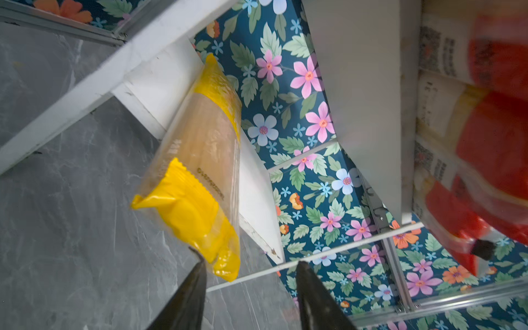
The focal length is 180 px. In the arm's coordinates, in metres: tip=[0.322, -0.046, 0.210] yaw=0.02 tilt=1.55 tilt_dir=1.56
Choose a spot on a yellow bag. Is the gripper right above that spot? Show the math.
Yellow bag: at (189, 184)
Where the gripper would land: below the picture
Offset right in the picture ~ -0.048 m
Offset up in the picture ~ 0.019 m
Picture right, in the arm's axes = (cos(yaw), sin(yaw)) = (cos(0.02), sin(0.02)) = (1.000, 0.020)
Picture up, in the arm's axes = (-sin(yaw), cos(yaw)) = (-0.020, 1.000)
Move = offset right * picture right + offset up * picture up = -0.048 * (1.000, 0.020) + 0.019 * (-0.020, 1.000) = (-0.048, 0.018) m
Goal = tip + move = (0.322, -0.046) + (-0.048, 0.018) = (0.274, -0.028) m
Length of the move = sqrt((-0.048)**2 + 0.018**2) = 0.051 m
Lined up (within 0.02 m)? 0.051 >= 0.02, so no
